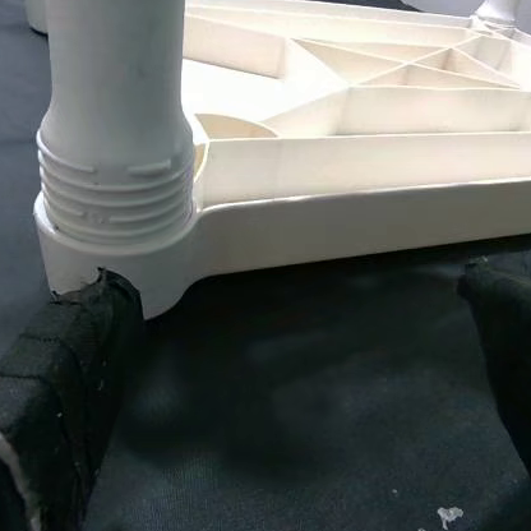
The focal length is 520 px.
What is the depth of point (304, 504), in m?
0.15
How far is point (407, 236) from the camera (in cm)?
22.7
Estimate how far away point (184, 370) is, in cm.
17.7
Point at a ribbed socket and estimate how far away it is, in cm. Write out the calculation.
Pixel: (118, 179)
Endpoints: (42, 186), (190, 197)
Size in the image = √((190 − 42)² + (197 − 186)²) = 148 px
Actual size ≈ 4.2 cm
Depth = focal length × actual size / size in the image = 520 × 4.2 / 148 = 14.8 cm
